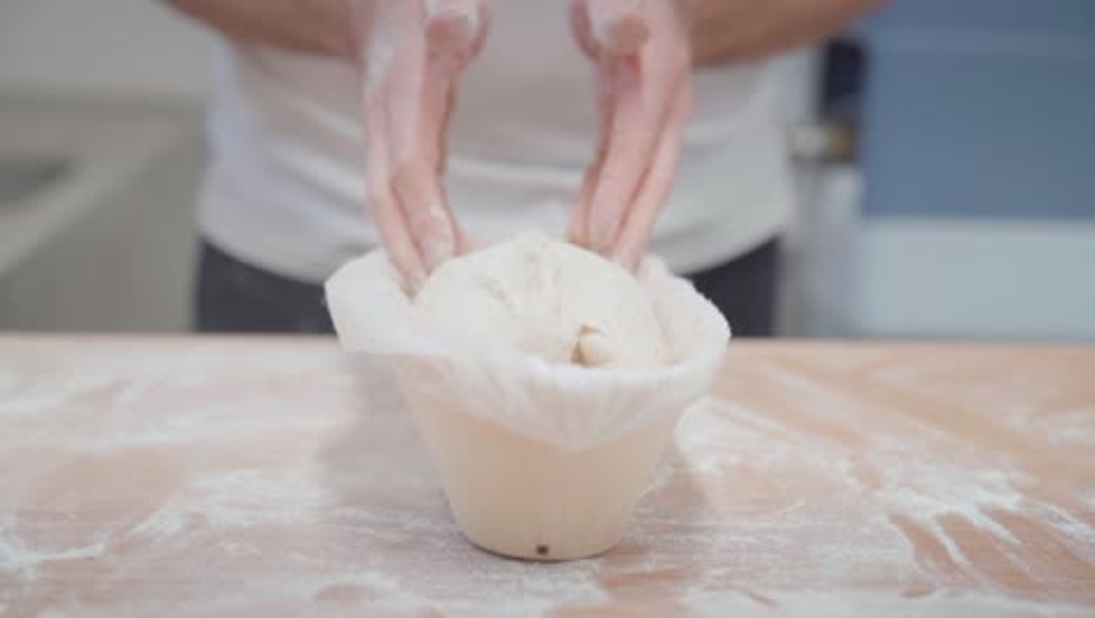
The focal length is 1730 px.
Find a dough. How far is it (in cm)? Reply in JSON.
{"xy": [548, 303], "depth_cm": 90.2}
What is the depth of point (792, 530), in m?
0.934
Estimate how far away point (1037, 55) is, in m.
1.810
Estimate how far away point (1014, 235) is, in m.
1.851
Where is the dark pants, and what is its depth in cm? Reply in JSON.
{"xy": [310, 312], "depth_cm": 133.1}
